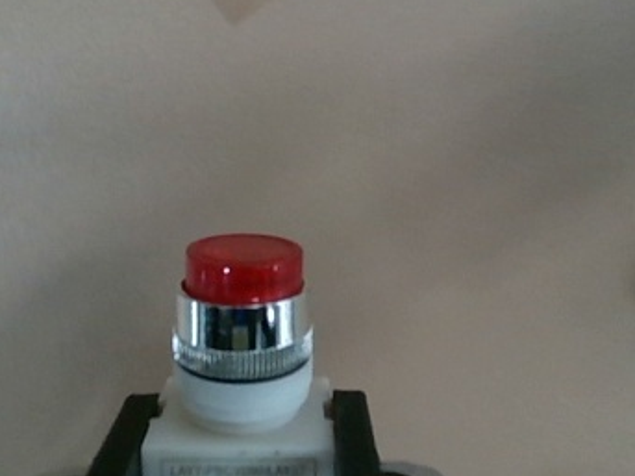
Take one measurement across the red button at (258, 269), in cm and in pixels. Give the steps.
True span ≈ 2.3 cm
Edge pixels: (187, 269), (302, 269)
Span in the image = 302 - 187 = 115 px
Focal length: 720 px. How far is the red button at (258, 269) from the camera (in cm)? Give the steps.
Depth = focal length · true span / span in the image = 720 · 2.3 / 115 = 14.4 cm
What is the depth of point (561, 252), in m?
0.270
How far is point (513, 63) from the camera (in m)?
0.251
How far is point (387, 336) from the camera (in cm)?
28.0
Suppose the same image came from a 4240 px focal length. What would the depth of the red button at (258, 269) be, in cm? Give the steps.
Depth = focal length · true span / span in the image = 4240 · 2.3 / 115 = 84.8 cm
